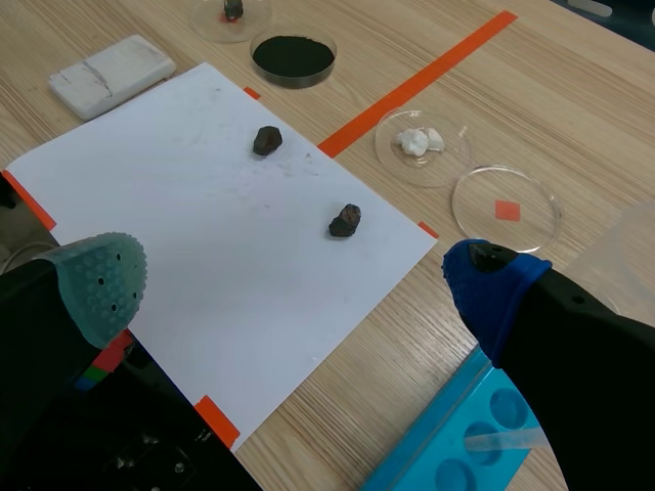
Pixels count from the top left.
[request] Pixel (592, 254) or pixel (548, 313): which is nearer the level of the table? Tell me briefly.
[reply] The one that's lower is pixel (592, 254).
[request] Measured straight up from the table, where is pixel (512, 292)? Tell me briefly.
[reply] Measured up from the table, pixel (512, 292) is at 20.0 cm.
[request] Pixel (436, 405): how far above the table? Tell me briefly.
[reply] Pixel (436, 405) is 0.0 cm above the table.
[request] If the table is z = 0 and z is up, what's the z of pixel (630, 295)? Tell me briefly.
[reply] Pixel (630, 295) is 2.8 cm above the table.
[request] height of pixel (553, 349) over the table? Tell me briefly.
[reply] Relative to the table, the height of pixel (553, 349) is 20.5 cm.
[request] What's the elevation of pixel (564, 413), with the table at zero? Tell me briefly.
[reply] Pixel (564, 413) is 20.2 cm above the table.
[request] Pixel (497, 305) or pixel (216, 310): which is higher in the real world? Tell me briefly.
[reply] Of pixel (497, 305) and pixel (216, 310), pixel (497, 305) is higher.
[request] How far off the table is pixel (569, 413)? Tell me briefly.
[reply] Relative to the table, the height of pixel (569, 413) is 20.3 cm.
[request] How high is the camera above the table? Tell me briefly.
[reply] The lens's height over the table is 28.3 cm.
